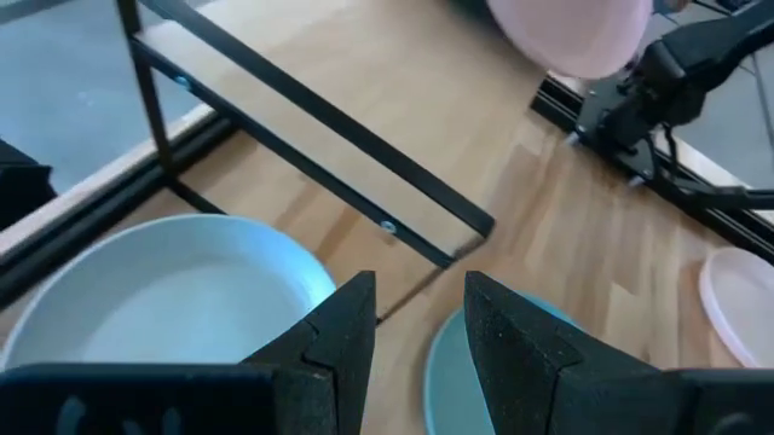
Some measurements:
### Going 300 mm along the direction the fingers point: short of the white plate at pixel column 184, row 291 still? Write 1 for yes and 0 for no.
0

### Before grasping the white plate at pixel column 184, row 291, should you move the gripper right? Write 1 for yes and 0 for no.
0

